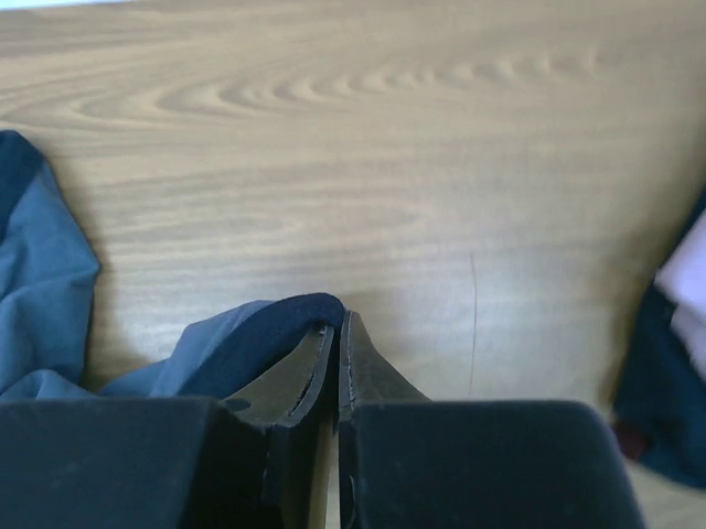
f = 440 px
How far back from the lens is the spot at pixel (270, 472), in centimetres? 5.2 centimetres
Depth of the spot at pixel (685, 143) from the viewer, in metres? 0.222 metres
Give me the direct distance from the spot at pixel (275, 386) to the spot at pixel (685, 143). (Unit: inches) 9.7 inches
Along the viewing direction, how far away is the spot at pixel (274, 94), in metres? 0.234 metres
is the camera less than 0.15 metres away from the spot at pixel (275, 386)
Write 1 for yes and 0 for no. 1
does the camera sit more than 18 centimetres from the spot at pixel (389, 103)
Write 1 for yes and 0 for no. 1
